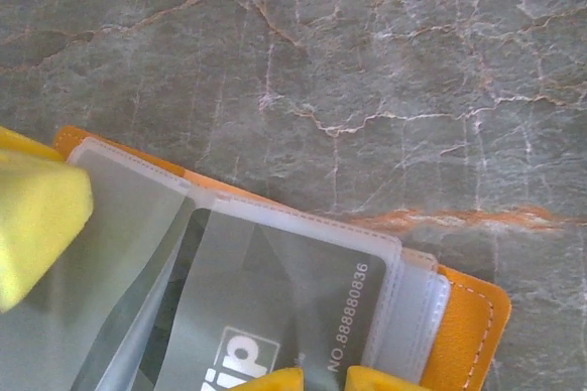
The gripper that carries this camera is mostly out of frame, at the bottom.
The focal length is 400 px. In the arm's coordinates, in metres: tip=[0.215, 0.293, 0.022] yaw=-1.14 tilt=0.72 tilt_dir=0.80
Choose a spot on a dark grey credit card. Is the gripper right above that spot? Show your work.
Dark grey credit card: pixel (292, 292)
Going straight down, the gripper lands at: (328, 386)
Gap right in the image ≈ -0.009 m
Gap up in the image ≈ 0.023 m
Image right, in the arm's axes = (cos(yaw), sin(yaw)) = (cos(-1.14), sin(-1.14)) = (0.418, -0.909)
Image up, in the arm's axes = (-sin(yaw), cos(yaw)) = (0.909, 0.418)
Move = gap right × image right + gap up × image up = -0.009 × (0.418, -0.909) + 0.023 × (0.909, 0.418) = (0.017, 0.018) m
Goal = tip + move = (0.215, 0.293) + (0.017, 0.018) = (0.232, 0.311) m
Distance to move = √(0.017² + 0.018²) = 0.025 m
Lined up (within 0.02 m)? 0.025 ≥ 0.02, so no
